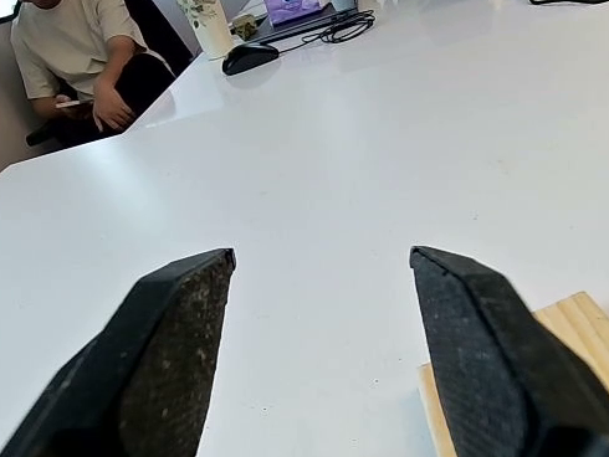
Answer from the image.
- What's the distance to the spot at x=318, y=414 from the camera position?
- 177mm
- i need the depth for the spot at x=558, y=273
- 202mm
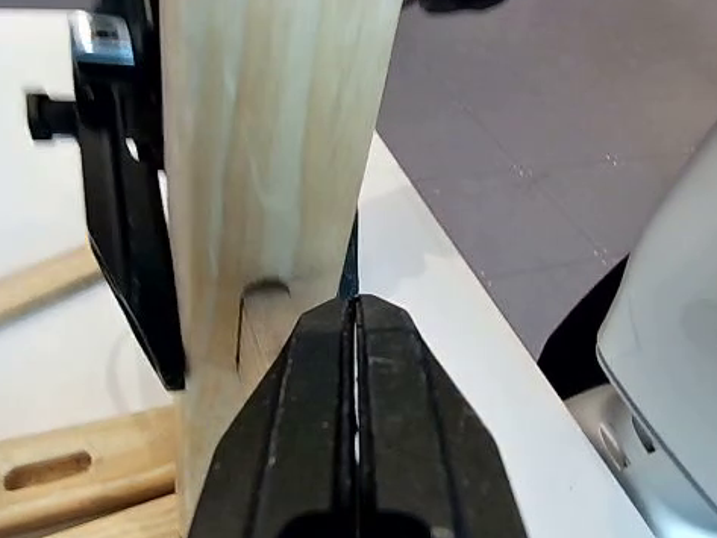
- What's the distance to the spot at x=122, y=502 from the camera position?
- 169mm
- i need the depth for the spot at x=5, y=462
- 163mm
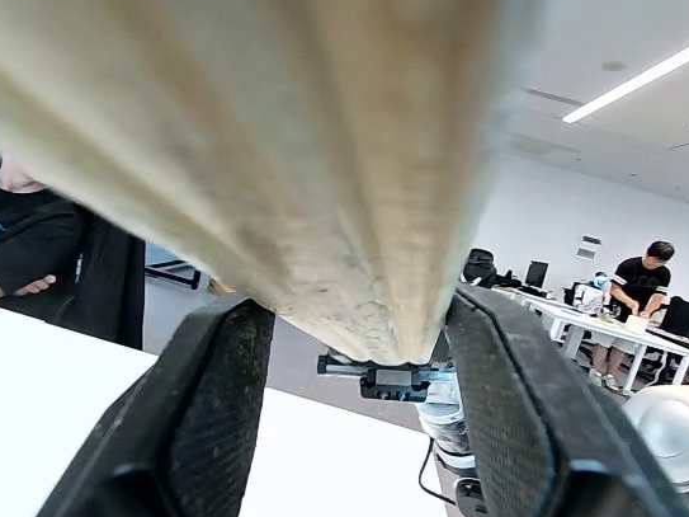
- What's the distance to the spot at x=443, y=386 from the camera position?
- 311mm
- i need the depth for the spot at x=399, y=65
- 37mm
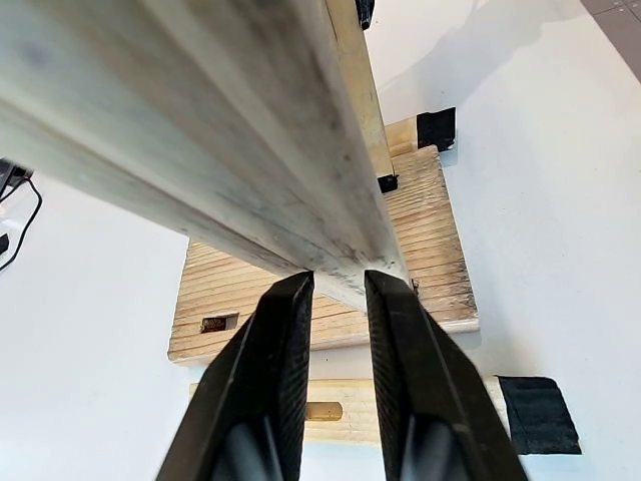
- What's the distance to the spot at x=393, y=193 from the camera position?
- 220mm
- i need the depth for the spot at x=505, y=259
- 198mm
